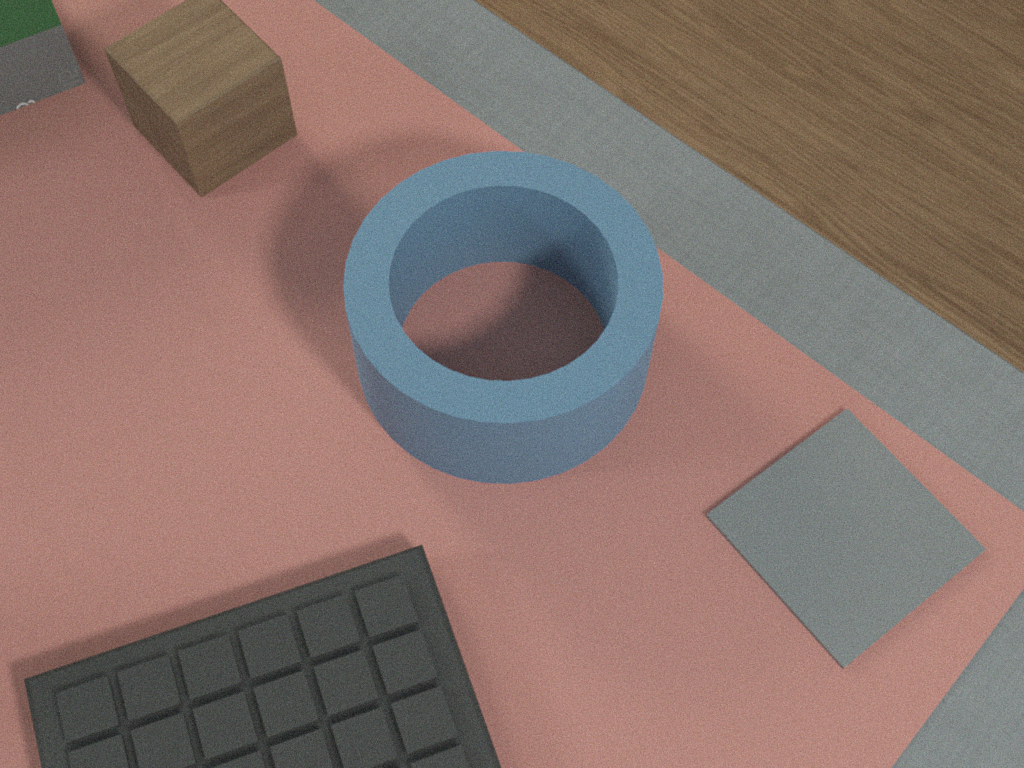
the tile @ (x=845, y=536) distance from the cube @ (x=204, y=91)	274mm
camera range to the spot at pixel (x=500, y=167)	455mm
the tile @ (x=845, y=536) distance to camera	442mm
